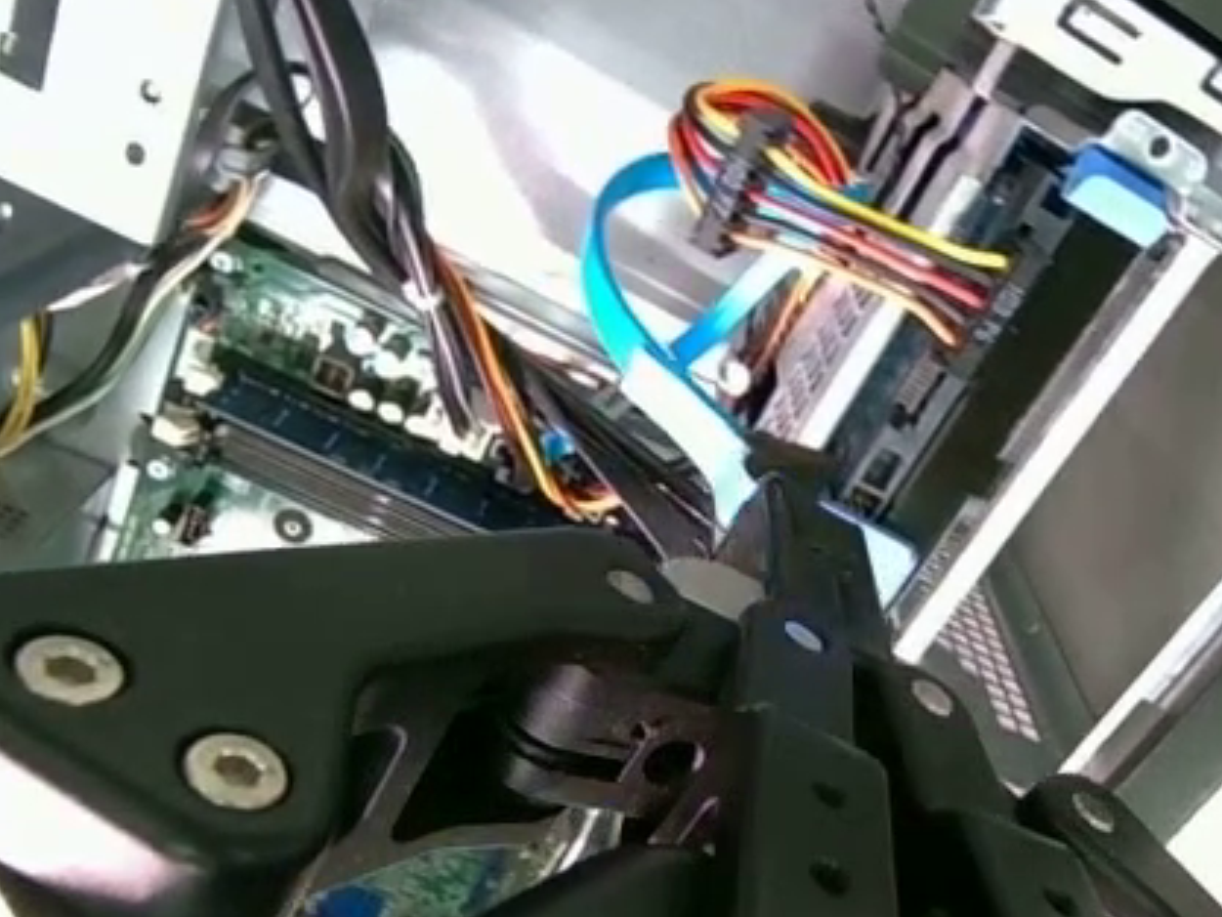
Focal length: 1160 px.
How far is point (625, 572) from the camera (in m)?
0.118
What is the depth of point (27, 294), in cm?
22.2
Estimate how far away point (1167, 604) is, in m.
0.267
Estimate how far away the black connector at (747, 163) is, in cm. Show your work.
Real span ≈ 2.4 cm
Edge pixels: (706, 249), (772, 112)
Apparent span = √((772 − 706)² + (249 − 112)²) = 152 px
Depth = focal length × real span / apparent span = 1160 × 2.4 / 152 = 18.3 cm
